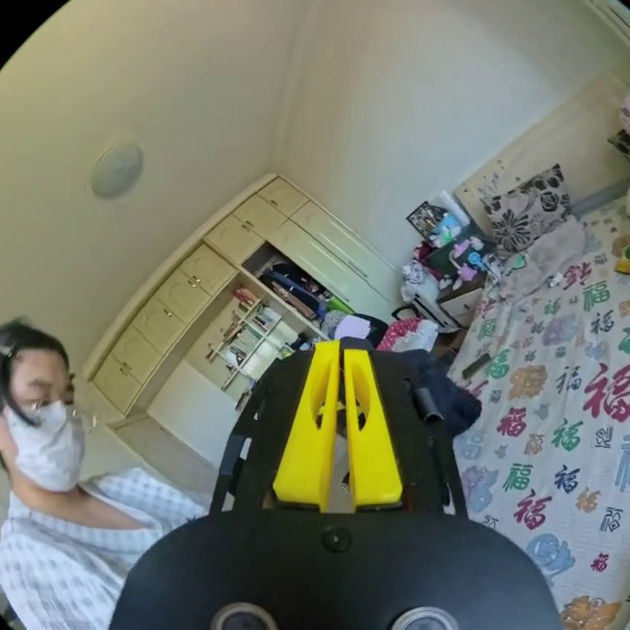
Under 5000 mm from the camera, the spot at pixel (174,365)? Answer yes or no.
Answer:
Yes.
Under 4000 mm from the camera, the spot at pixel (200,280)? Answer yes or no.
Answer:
Yes.
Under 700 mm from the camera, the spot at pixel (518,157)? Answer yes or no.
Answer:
No.
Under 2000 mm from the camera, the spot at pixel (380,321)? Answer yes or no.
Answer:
No.
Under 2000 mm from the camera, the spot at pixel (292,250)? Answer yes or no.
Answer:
No.
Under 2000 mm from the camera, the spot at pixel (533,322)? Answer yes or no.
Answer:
Yes.
